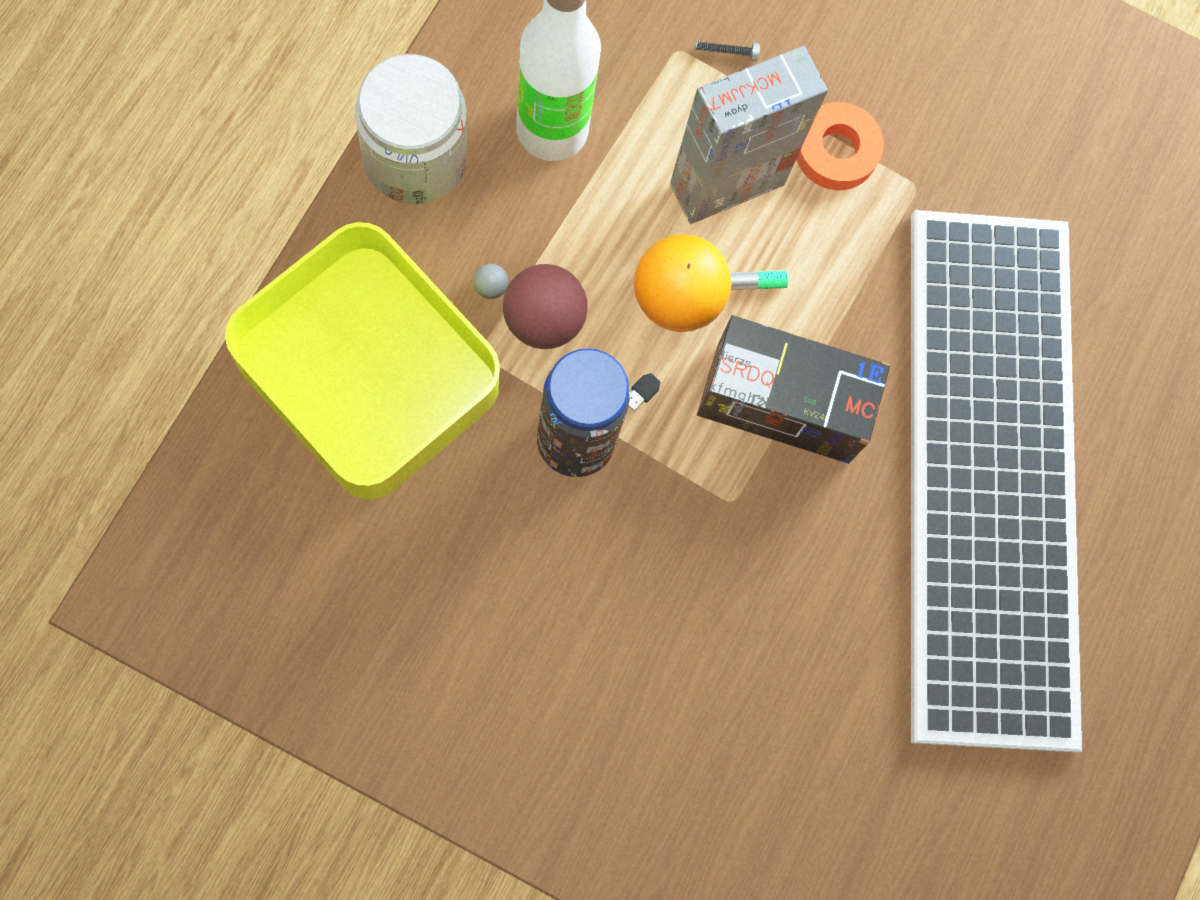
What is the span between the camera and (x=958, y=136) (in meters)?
1.331

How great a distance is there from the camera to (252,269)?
2101 millimetres

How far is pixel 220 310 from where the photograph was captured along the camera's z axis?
6.838 feet

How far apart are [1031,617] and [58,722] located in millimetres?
1255

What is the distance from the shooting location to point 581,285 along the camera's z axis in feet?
4.019

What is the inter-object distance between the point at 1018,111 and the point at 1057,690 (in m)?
0.493

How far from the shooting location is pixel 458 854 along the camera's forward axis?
6.356ft

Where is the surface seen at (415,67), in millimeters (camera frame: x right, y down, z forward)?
(-140, -291, 1195)

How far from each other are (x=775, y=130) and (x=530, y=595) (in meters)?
0.398

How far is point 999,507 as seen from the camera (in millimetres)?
1236

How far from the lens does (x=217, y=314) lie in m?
2.082

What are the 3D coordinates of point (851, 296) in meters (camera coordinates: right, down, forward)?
(0.206, -0.126, 1.288)

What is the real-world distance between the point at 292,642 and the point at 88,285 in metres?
1.061

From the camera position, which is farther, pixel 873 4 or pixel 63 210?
pixel 63 210

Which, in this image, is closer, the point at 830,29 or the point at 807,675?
the point at 807,675

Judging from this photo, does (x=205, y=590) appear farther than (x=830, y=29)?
No

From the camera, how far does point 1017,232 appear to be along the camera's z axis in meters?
1.296
